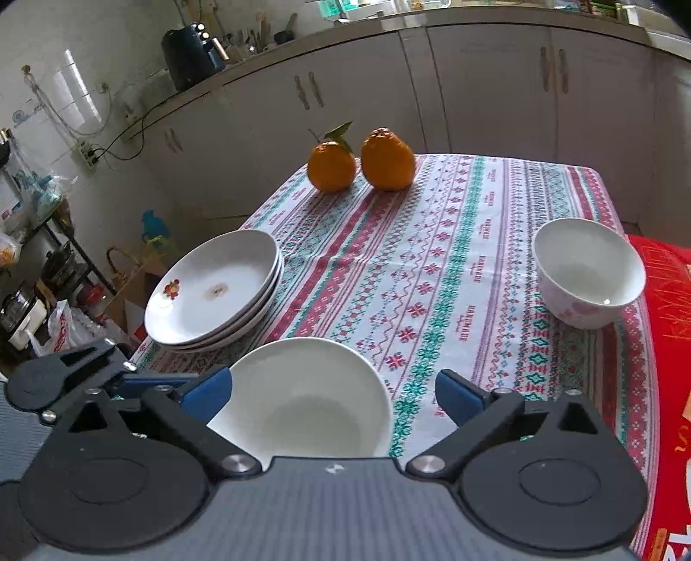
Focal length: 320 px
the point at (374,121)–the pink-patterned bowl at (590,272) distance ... 0.976 metres
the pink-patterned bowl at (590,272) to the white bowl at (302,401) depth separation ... 0.047 metres
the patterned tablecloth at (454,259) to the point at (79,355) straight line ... 0.342 metres
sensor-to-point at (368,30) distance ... 0.735 metres
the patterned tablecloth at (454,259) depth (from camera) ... 0.325 metres
